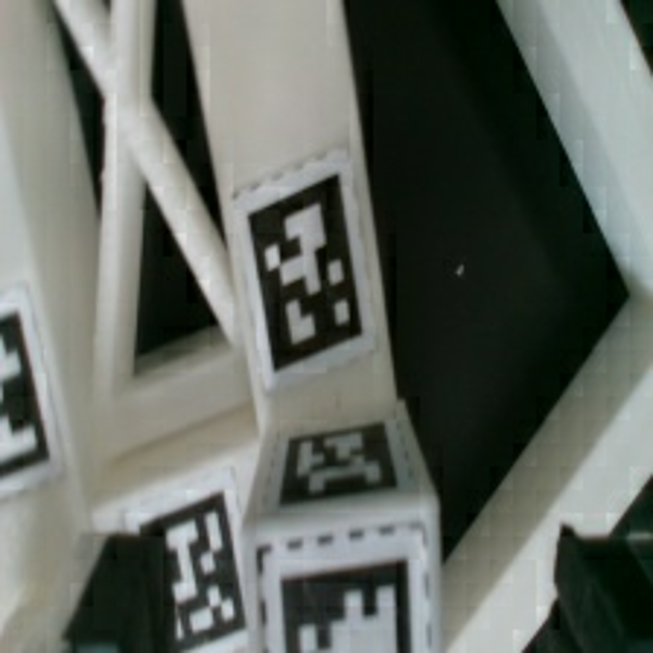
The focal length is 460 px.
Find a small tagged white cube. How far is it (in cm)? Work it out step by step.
Pixel: (342, 529)
Edges: (246, 529), (438, 529)
Size in pixels = 438 - 246 = 192 px
Actual size ≈ 3.0 cm
Distance = focal length · actual size / size in pixels = 460 · 3.0 / 192 = 7.2 cm
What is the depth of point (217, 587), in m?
0.107
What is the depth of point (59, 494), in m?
0.105
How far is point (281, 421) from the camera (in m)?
0.102
